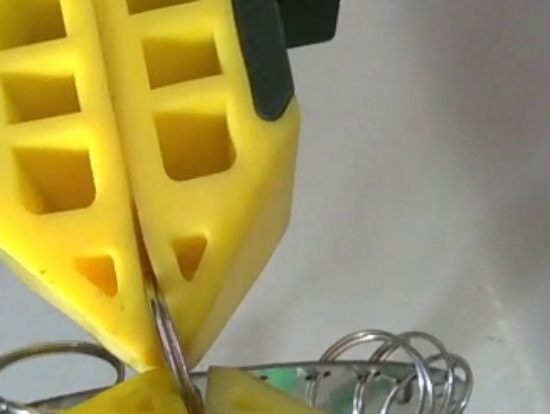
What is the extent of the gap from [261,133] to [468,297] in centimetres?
26.1

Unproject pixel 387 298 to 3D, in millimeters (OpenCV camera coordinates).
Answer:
(52, 43, 324)

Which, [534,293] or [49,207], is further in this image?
[534,293]

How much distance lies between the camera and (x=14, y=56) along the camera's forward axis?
0.287 ft

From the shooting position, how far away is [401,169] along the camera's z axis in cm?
36.2

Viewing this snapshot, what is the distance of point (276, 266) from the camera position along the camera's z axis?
325mm

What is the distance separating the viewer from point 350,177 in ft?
1.17

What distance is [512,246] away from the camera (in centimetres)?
34.6

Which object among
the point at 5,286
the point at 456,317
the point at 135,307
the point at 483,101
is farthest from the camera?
the point at 483,101

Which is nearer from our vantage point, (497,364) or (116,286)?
(116,286)

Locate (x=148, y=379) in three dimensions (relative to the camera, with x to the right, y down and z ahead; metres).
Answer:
(-0.016, 0.022, 0.086)

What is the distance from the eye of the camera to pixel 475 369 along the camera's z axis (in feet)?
1.02

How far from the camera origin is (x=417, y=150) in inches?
14.57

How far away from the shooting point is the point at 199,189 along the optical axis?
0.09m

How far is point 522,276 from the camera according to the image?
1.109 feet

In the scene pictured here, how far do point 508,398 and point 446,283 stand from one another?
2.20 inches

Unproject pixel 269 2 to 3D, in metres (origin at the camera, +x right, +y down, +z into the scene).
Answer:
(-0.001, -0.029, 0.093)

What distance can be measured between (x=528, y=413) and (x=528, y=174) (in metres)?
0.13

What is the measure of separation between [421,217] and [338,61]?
0.11 metres

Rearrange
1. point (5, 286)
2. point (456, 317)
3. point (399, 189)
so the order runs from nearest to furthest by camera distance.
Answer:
point (5, 286) < point (456, 317) < point (399, 189)

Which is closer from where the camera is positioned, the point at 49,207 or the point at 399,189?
the point at 49,207

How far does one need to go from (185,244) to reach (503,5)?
404 millimetres
